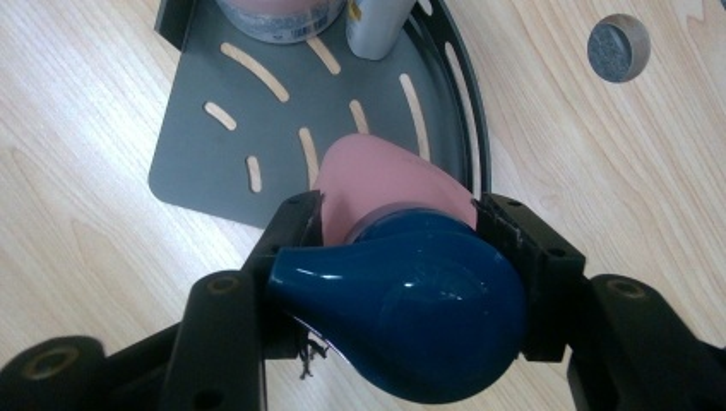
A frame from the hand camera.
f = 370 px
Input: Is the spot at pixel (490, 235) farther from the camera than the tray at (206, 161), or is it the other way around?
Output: the tray at (206, 161)
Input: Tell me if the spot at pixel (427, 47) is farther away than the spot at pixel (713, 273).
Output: no
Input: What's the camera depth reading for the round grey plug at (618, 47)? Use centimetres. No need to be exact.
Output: roughly 28 centimetres
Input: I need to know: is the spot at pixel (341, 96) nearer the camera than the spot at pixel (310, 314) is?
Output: no
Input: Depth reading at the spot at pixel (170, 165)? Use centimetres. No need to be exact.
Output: roughly 25 centimetres
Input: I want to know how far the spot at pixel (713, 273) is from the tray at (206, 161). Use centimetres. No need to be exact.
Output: roughly 40 centimetres
